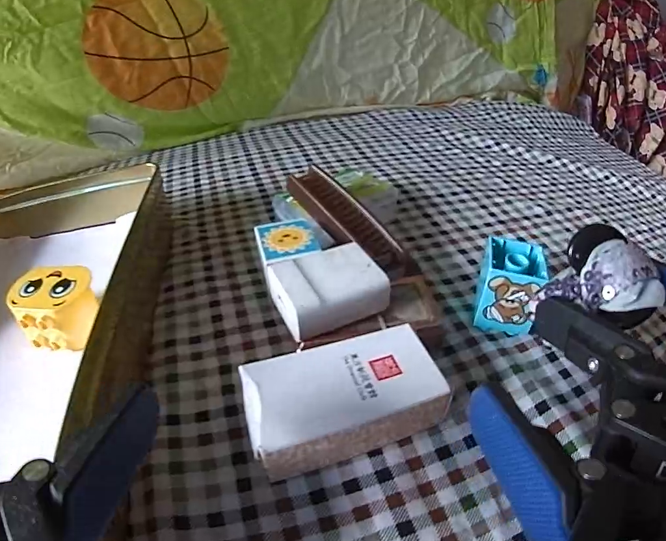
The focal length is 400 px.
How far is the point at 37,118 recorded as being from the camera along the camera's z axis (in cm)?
32.2

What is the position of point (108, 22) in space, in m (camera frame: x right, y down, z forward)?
(-0.221, -0.251, 0.294)

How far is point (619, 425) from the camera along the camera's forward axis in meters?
0.074

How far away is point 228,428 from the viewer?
158 mm

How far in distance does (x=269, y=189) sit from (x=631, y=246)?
277mm

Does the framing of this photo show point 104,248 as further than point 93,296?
Yes

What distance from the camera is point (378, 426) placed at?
0.454ft

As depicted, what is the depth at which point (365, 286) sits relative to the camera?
0.573 ft

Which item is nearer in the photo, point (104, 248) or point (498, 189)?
point (104, 248)

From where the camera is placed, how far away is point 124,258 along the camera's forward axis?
178 millimetres

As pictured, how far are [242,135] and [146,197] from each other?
0.253 meters

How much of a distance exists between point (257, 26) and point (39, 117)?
260mm

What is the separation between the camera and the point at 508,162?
384 mm

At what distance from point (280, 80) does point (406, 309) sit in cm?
34.3

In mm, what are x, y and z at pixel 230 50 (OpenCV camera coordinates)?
(-107, -238, 371)

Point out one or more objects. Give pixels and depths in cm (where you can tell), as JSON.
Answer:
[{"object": "gold tin", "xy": [116, 286], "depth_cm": 16.2}, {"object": "white charger", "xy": [331, 292], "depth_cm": 17.0}, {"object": "blue dog block", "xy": [510, 292], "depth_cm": 17.9}, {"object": "yellow face block", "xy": [51, 305], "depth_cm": 16.6}, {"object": "white box", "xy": [344, 390], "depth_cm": 14.5}, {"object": "green-and-white box", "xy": [370, 192]}]

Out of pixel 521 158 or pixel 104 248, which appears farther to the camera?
pixel 521 158

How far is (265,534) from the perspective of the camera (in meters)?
0.121
